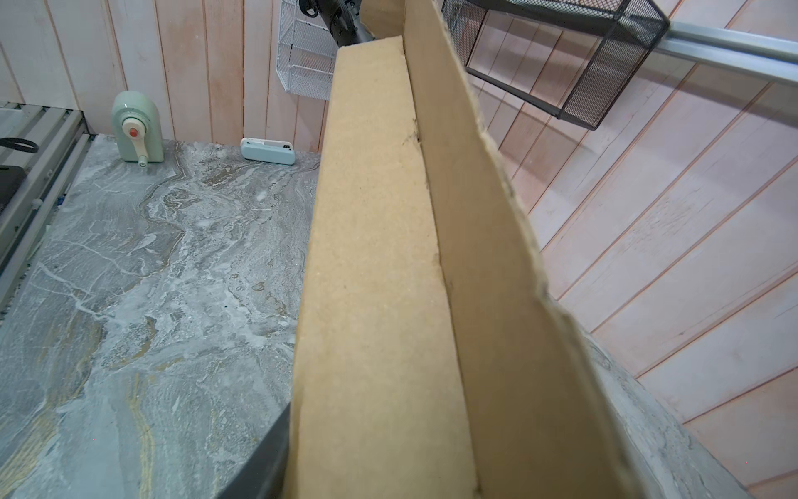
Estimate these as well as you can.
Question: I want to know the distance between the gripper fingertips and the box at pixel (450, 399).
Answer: 3.5 cm

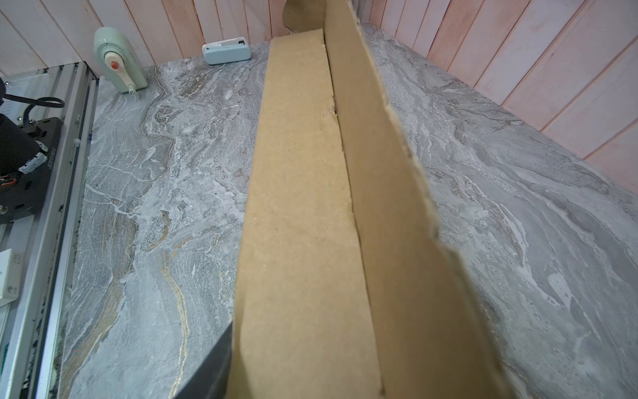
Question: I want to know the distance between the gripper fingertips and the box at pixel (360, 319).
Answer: 3.5 cm

